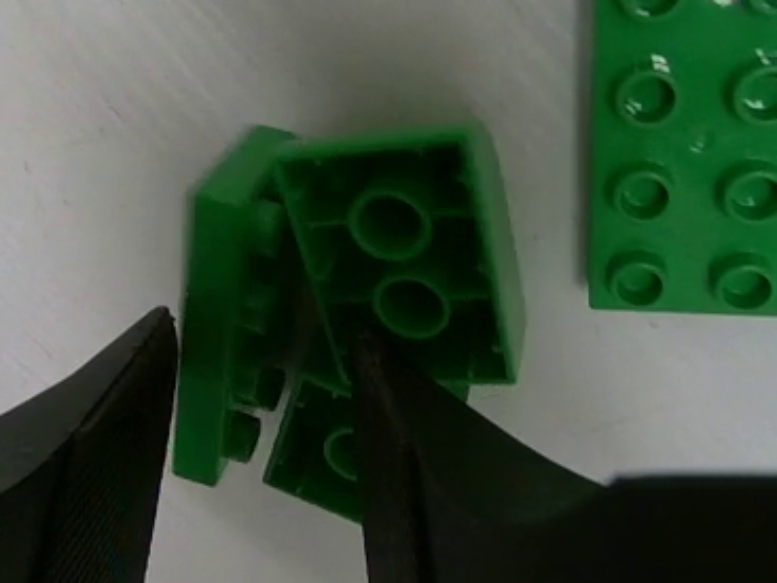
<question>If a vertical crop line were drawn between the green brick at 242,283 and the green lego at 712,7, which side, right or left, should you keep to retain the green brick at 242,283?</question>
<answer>left</answer>
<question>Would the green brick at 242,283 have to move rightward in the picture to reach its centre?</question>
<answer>yes</answer>
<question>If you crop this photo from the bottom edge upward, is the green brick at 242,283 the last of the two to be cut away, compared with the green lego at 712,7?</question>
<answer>no</answer>
